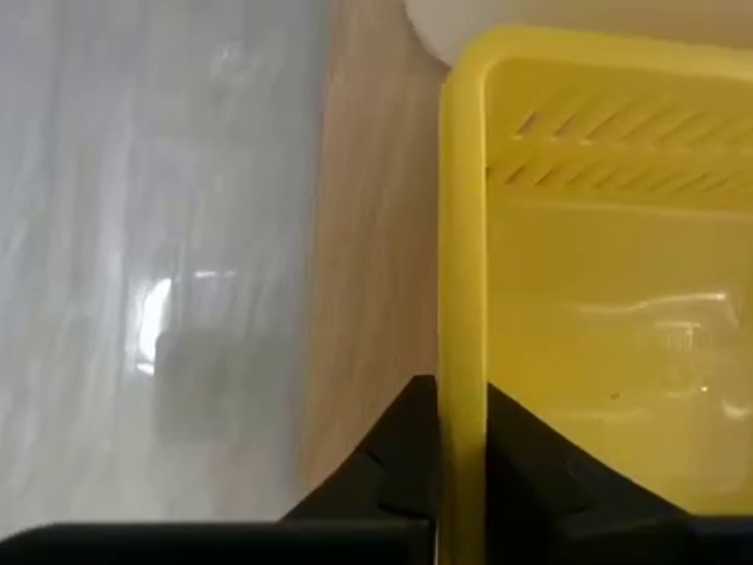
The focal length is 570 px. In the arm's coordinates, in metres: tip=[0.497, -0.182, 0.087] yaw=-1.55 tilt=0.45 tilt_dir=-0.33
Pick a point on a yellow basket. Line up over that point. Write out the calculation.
Yellow basket: pixel (671, 314)
Where the gripper would land: (395, 384)
Offset right in the picture: about 0.087 m
Offset up in the picture: about 0.024 m
Picture right, in the arm's axes = (cos(yaw), sin(yaw)) = (cos(-1.55), sin(-1.55)) = (0.021, -1.000)
Picture up, in the arm's axes = (-sin(yaw), cos(yaw)) = (1.000, 0.021)
Move = offset right * picture right + offset up * picture up = 0.087 * (0.021, -1.000) + 0.024 * (1.000, 0.021) = (0.026, -0.086) m
Target = tip + move = (0.497, -0.182) + (0.026, -0.086) = (0.523, -0.268) m
Distance to move = sqrt(0.026^2 + (-0.086)^2) = 0.090 m
Lined up already (within 0.02 m)? 0.090 >= 0.02, so no
